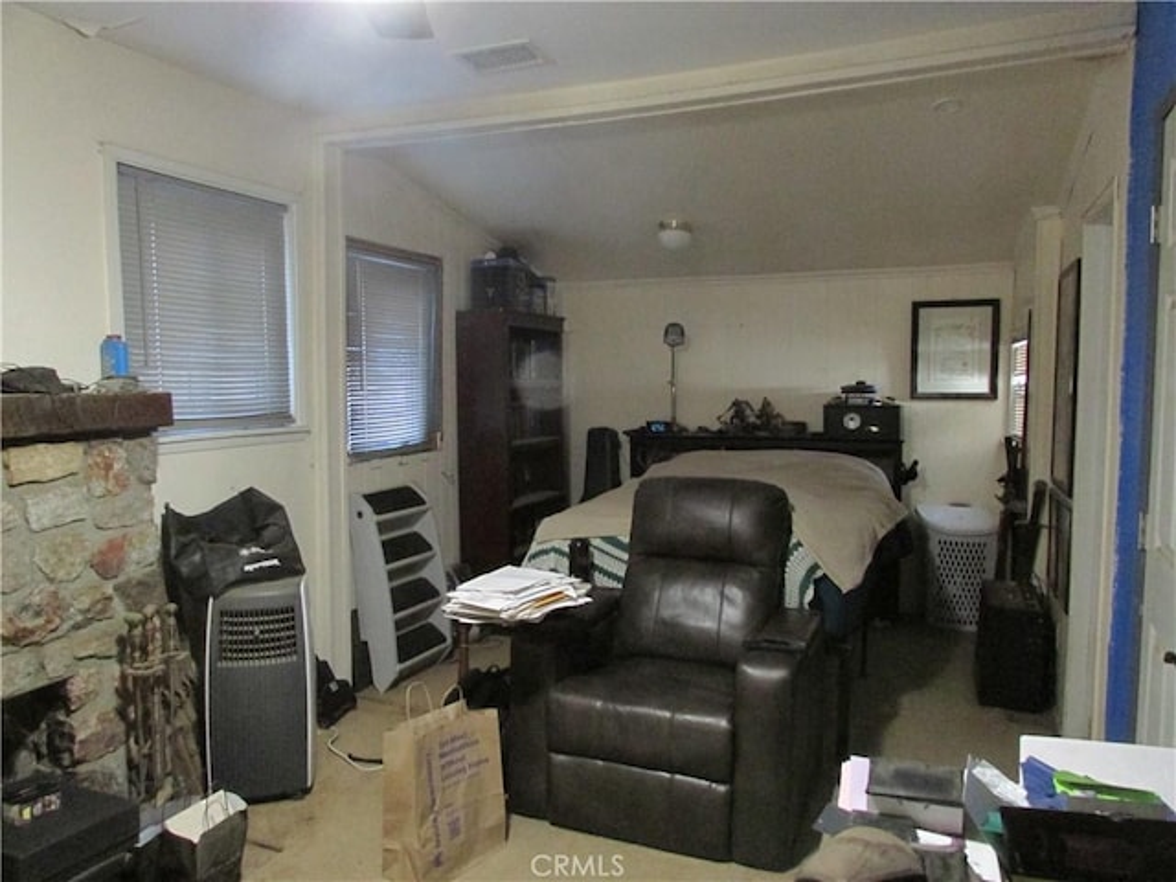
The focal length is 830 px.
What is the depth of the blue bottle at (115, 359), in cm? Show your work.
Opposite edges: (115, 334), (115, 378)
Actual span ≈ 14.0 cm
Apparent span = 378 - 334 = 44 px
Depth = focal length · actual span / apparent span = 830 · 14.0 / 44 = 264.1 cm
